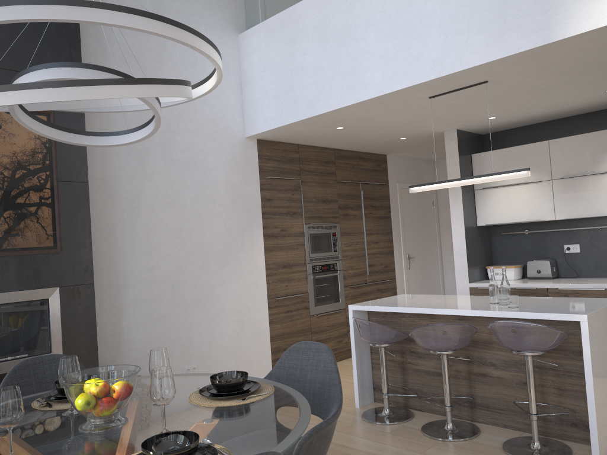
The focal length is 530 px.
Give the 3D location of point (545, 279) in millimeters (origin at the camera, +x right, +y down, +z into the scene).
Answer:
(2470, 537, 5376)

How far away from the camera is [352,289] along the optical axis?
20.7 feet

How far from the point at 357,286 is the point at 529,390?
3.19m

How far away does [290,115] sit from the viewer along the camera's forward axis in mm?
4824

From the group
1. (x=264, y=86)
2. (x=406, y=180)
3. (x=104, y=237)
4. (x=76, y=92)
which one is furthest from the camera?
(x=406, y=180)

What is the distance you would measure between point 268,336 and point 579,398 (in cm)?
290

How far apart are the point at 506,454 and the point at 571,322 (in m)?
0.92

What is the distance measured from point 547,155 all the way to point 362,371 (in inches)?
112

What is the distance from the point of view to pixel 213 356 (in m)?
4.83

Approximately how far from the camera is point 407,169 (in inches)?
288

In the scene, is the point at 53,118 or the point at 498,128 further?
the point at 498,128

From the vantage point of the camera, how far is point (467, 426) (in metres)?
3.72

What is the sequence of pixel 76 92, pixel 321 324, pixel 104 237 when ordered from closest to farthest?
1. pixel 76 92
2. pixel 104 237
3. pixel 321 324

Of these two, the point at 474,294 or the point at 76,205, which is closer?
the point at 76,205

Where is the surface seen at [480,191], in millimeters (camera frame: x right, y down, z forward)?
(1932, -392, 5741)

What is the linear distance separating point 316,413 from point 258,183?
10.7ft

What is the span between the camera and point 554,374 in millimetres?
3425

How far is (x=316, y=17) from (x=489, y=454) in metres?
3.64

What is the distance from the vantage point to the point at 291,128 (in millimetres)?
5055

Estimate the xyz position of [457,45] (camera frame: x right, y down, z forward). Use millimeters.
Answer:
(1067, -1260, 3632)

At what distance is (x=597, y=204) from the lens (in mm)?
4927

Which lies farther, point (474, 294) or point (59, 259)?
point (474, 294)

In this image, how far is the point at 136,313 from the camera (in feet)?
14.2
